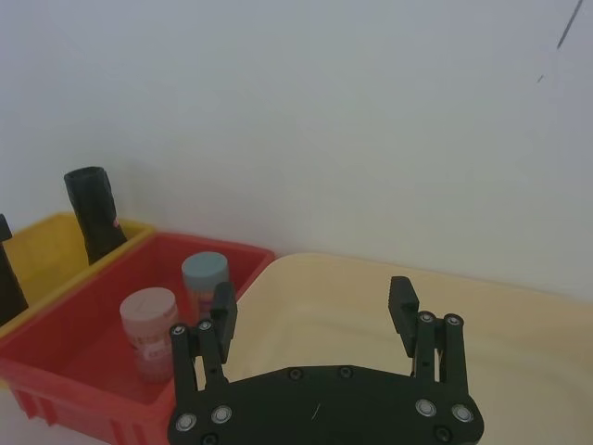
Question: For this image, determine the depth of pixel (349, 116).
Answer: 36.5 centimeters

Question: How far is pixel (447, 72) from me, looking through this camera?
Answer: 31.7 centimeters

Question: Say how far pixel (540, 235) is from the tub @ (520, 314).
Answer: 8.5 centimeters

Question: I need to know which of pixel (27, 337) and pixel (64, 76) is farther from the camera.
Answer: pixel (64, 76)

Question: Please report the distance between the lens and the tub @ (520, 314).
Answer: 37.1 centimeters

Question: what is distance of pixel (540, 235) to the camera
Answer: 34.9 centimeters

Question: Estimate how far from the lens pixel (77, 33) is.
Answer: 42.9 centimeters

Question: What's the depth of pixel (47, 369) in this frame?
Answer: 34.9 centimeters

